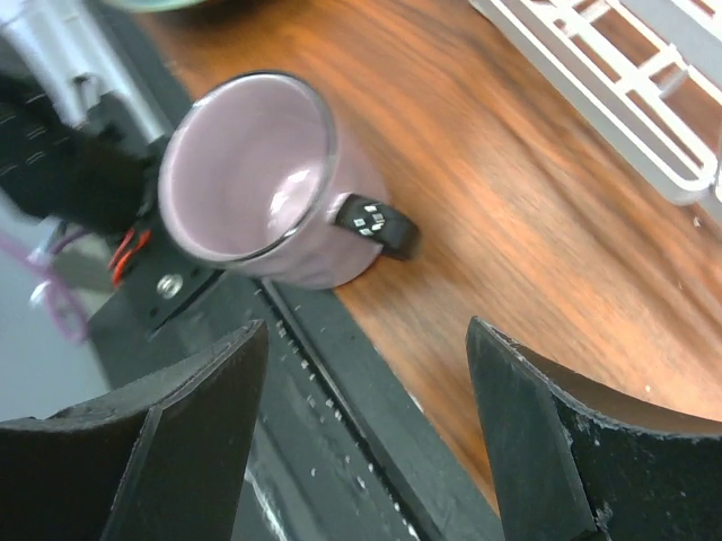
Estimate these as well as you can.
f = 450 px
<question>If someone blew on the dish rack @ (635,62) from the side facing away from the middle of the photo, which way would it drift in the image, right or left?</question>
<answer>left</answer>
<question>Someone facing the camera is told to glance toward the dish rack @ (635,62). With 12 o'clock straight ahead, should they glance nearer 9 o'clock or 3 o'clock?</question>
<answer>9 o'clock</answer>
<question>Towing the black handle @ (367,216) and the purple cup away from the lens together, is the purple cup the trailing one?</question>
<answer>no</answer>
